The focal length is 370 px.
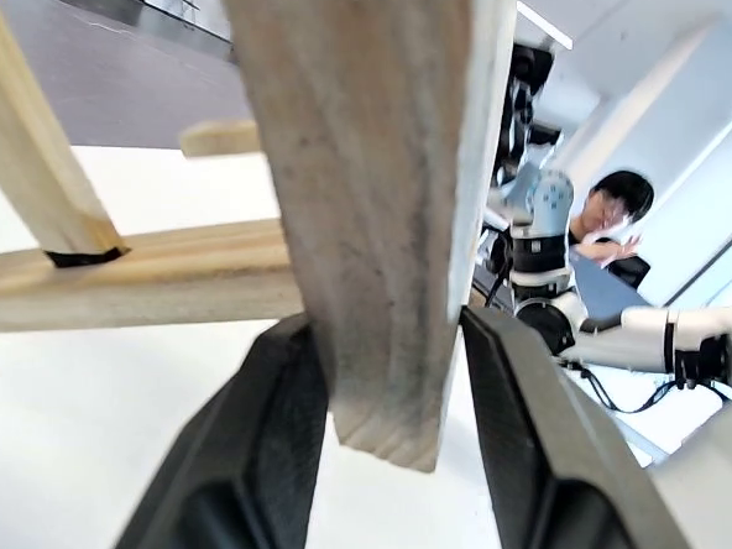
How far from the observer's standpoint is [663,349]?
0.375m

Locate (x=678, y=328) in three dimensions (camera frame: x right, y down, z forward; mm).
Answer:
(321, 56, 371)

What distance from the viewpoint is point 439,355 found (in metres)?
0.083

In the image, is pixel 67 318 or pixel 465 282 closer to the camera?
pixel 465 282

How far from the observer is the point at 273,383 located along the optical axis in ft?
0.213

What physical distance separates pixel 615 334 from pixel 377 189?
437mm

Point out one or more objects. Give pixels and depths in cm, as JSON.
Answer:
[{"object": "crossbar", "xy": [123, 291], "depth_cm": 11.0}]

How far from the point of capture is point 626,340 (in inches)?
15.46

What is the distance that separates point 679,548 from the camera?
0.130 feet

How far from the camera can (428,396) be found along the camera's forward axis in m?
0.091

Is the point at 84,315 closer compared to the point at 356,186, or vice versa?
the point at 356,186

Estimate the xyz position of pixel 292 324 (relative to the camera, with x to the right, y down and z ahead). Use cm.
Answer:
(-1.6, 1.1, 8.2)

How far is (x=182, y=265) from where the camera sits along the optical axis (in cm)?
10.4

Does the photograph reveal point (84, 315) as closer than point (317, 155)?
No

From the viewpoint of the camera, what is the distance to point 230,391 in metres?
0.065

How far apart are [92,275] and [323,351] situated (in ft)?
0.265

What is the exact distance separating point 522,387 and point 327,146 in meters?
0.051
